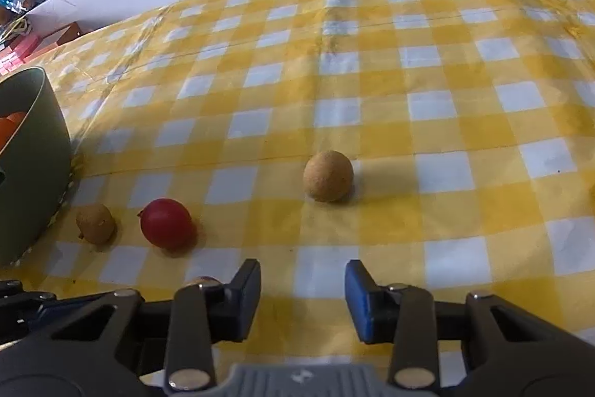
How far is the tomato at 168,225 located from the brown fruit at 328,176? (Unit: inches) Number only. -> 4
What would you say the width of the brown fruit at 328,176 is? (Unit: inches) Number only. -> 1
hey which is further back, the green bowl at 48,109 or the brown fruit at 328,176 -> green bowl
I'd like the distance from the camera to the tomato at 168,225. (Unit: inches) Number only. -> 8
